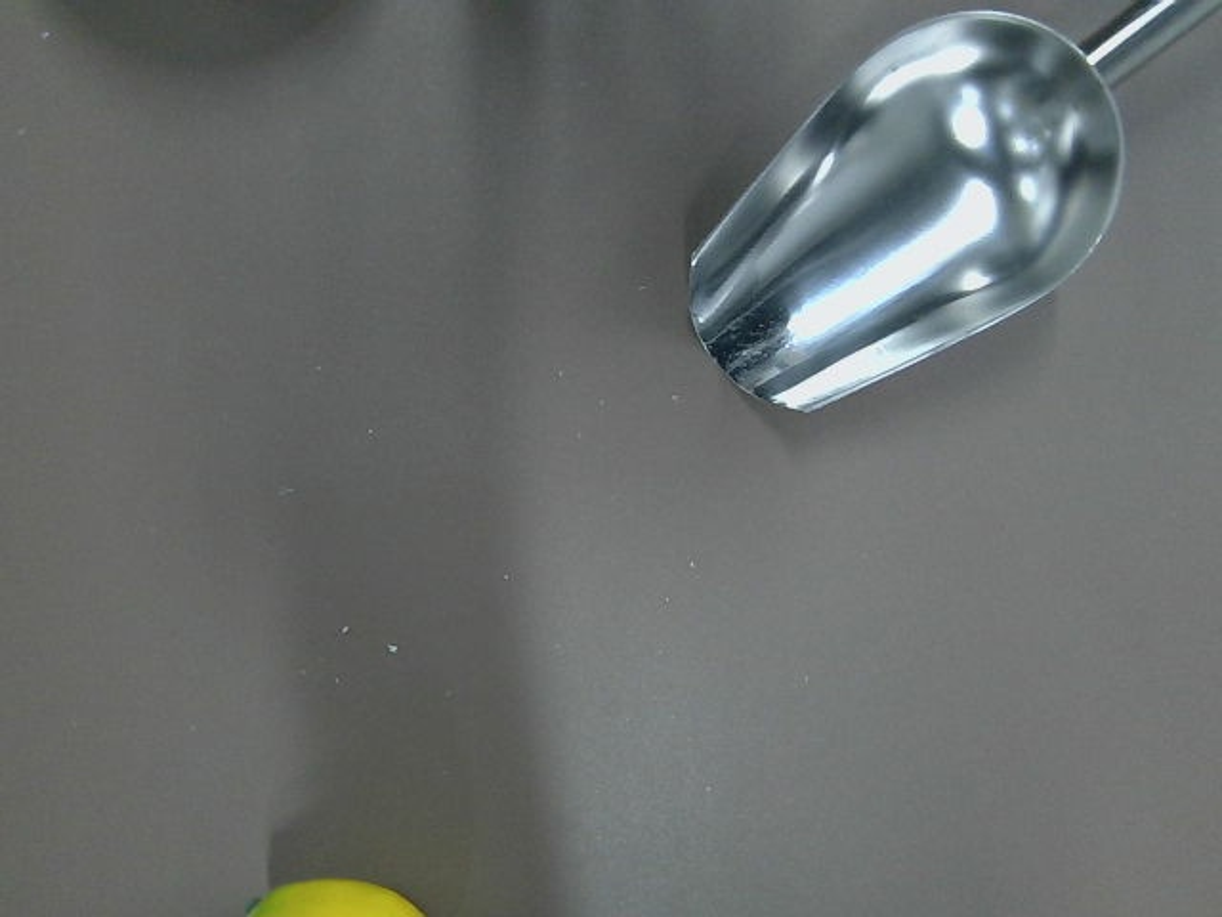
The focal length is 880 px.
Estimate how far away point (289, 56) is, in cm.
32.7
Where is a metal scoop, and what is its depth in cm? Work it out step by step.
Location: (919, 213)
Opposite edges: (853, 73), (1066, 276)
Apparent span = √((1066 − 853)² + (276 − 73)²) = 294 px
Actual span ≈ 10.0 cm
Distance = focal length × actual span / apparent span = 880 × 10.0 / 294 = 29.9 cm
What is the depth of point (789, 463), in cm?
33.6
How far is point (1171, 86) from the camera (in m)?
0.33
